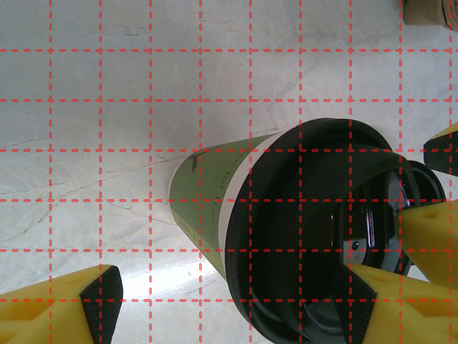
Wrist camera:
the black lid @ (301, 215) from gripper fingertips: 1.3 inches.
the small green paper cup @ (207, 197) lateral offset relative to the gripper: Left by 0.3 inches.
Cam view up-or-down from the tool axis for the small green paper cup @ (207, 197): Up.
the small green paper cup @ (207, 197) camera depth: 4.7 inches.
